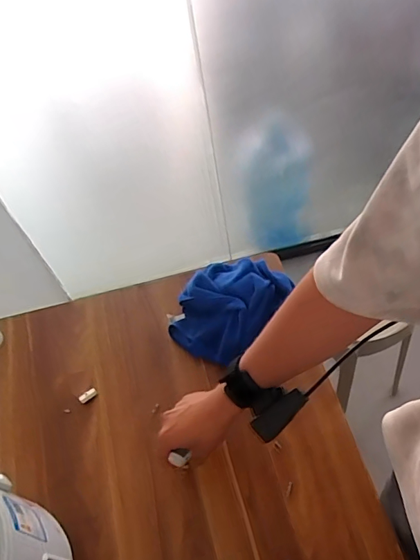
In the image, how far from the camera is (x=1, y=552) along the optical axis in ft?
1.304

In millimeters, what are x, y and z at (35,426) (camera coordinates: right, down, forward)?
(-252, 224, 668)

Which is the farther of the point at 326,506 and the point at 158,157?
the point at 158,157

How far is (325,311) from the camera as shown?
16.43 inches

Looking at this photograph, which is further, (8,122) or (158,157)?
(158,157)

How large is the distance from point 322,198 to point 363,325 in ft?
4.781

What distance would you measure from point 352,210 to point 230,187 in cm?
51.4

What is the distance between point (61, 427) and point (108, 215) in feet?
3.435

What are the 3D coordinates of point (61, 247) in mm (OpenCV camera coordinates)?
(-489, -79, 1676)

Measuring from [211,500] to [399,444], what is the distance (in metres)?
0.262

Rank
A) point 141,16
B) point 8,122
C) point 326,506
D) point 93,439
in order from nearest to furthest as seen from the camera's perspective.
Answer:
point 326,506 → point 93,439 → point 141,16 → point 8,122

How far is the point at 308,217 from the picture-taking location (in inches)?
72.85

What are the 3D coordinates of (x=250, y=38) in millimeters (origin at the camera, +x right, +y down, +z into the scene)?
(129, -630, 1378)

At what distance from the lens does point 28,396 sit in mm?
709

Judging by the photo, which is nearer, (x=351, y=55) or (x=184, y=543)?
(x=184, y=543)

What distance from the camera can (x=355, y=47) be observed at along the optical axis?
1.363 metres

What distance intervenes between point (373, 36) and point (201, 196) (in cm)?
69.9

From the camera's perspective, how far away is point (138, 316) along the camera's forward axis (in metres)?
0.799

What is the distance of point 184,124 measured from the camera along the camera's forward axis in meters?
1.440

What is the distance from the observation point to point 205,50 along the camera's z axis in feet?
3.977

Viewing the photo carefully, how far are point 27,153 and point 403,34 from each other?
1.094 m

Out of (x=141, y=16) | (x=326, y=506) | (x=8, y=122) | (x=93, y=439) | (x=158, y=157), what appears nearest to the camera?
(x=326, y=506)

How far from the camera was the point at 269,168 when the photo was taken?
65.26 inches
